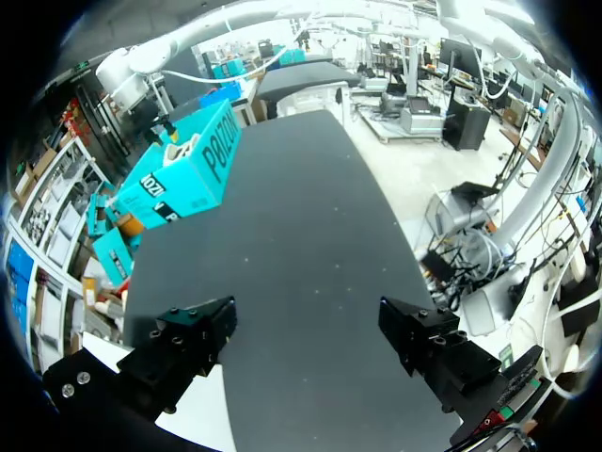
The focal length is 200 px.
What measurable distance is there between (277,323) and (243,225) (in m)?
0.217

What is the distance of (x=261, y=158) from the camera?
542 mm

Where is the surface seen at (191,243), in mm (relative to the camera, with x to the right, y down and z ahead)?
(-268, 27, 407)

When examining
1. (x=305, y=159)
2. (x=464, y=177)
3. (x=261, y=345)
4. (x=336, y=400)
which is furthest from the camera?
(x=464, y=177)

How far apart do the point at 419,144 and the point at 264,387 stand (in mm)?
2142

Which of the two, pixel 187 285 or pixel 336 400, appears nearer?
pixel 336 400

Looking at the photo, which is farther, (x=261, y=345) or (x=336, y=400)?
(x=261, y=345)

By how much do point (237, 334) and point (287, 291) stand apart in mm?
114

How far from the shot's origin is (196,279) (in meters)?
0.353

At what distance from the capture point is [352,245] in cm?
34.2

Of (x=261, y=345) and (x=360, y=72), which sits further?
(x=360, y=72)

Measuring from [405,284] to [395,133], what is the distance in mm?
1836

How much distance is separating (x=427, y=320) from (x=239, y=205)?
0.444 m

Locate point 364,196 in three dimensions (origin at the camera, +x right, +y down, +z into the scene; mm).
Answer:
(121, -74, 400)

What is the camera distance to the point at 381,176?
4.697 feet

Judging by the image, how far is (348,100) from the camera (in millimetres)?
1161

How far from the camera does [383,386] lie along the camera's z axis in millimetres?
204

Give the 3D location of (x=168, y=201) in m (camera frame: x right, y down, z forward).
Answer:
(-0.344, -0.074, 0.406)

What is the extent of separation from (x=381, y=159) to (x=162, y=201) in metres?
1.618

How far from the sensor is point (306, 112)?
69.3 centimetres

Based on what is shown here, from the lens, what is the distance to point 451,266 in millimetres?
844

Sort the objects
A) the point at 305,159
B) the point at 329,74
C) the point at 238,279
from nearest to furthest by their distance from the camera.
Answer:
the point at 238,279 → the point at 305,159 → the point at 329,74

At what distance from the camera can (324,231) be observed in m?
0.368
